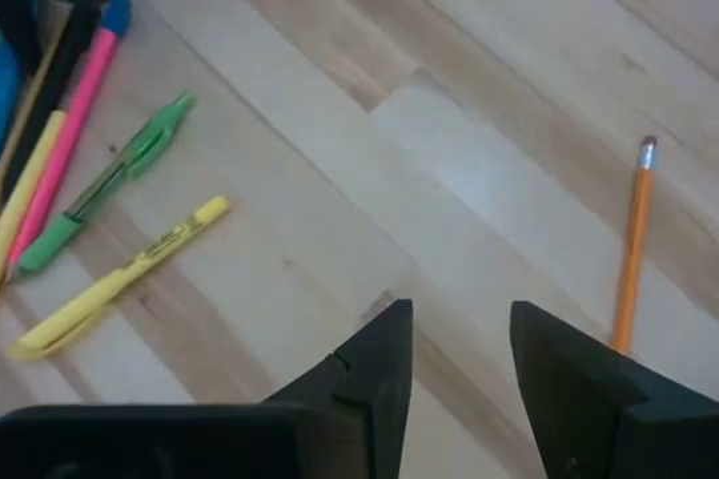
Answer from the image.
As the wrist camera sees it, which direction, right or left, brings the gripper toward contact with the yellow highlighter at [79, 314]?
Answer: Left.
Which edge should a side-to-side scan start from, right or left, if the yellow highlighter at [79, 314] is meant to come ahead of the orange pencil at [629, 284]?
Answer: Left.
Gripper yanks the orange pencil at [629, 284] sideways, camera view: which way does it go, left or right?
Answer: Left.
